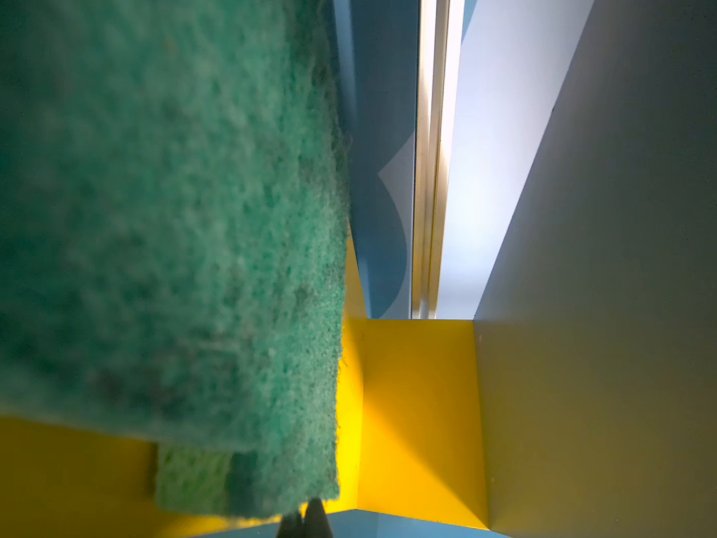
Q1. At what distance from the camera does the spot at column 576, row 332 appear in centimetres? Reply in plain English.
A1. Its depth is about 18.0 centimetres.

Q2. Give the depth of the spot at column 389, row 330 relative to the camera. [centimetres] Reply in plain English.
A2. 41.3 centimetres or so.

Q3. Tell which is farther away: the spot at column 82, row 531 or the spot at column 435, row 26. Reply in plain English.
A3. the spot at column 435, row 26

Q4. Say which is nearer to the lens: the spot at column 355, row 414 or the spot at column 648, row 441. Reply in plain English.
A4. The spot at column 648, row 441 is closer.

Q5. How far does the camera sit from the spot at column 701, row 447 in centimetres? Reply in plain English.
A5. About 10.5 centimetres from the camera.

